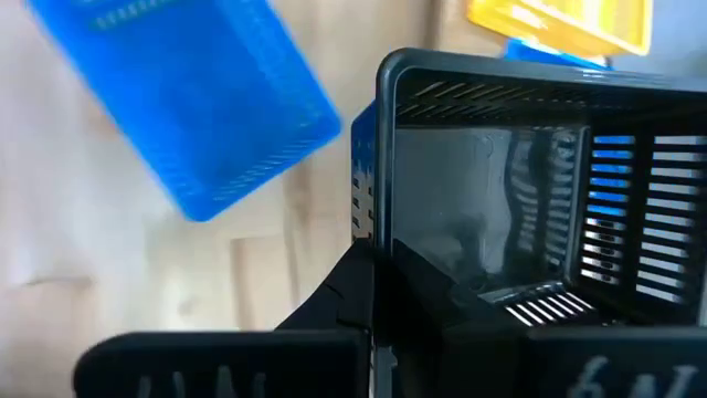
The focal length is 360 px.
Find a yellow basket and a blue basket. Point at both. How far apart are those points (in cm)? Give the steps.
Yellow basket: pixel (590, 28), depth ≈ 27.9 cm
Blue basket: pixel (190, 64), depth ≈ 25.7 cm
Difference in the image plane ≈ 30.4 cm
Depth difference = 27.9 − 25.7 = 2.2 cm
Total distance = √(difference in the image plane² + depth difference²) = √(30.4² + 2.2²) = 30.5 cm
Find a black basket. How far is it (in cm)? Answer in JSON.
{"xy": [528, 166], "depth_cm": 18.4}
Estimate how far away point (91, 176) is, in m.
0.234
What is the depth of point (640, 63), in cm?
44.7
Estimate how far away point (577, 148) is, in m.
0.193
